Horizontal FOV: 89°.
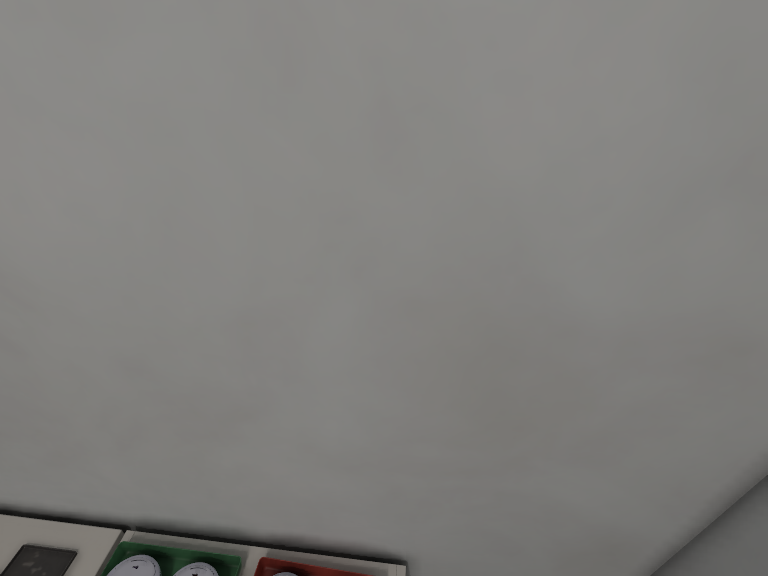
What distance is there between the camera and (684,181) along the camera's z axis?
31.5 centimetres

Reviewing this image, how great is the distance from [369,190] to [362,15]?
0.126m

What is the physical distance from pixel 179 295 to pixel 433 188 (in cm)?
30.3

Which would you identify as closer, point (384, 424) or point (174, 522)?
point (384, 424)

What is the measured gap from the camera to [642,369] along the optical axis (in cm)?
43.5

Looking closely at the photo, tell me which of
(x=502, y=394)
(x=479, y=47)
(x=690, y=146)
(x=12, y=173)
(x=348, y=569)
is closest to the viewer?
(x=479, y=47)

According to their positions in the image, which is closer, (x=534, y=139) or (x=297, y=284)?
(x=534, y=139)

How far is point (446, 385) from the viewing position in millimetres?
481

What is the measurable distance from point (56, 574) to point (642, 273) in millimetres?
1076

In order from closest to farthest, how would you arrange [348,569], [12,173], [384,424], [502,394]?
[12,173] < [502,394] < [384,424] < [348,569]

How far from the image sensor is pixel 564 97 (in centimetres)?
28.8

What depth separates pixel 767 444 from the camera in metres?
0.488

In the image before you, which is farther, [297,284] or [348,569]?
[348,569]

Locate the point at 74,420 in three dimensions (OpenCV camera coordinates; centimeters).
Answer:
(-47.9, 20.5, 60.8)

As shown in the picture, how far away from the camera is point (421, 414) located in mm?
518

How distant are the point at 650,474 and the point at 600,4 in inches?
22.80

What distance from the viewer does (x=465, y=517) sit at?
669 millimetres

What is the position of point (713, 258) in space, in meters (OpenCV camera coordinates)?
(0.294, -0.026, 0.351)

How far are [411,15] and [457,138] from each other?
0.294ft

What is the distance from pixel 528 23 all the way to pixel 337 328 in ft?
1.060

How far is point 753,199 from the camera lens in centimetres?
31.8

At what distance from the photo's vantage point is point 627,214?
33.5 centimetres

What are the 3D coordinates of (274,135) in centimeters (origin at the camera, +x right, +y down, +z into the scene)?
(-9.0, -12.6, 32.4)
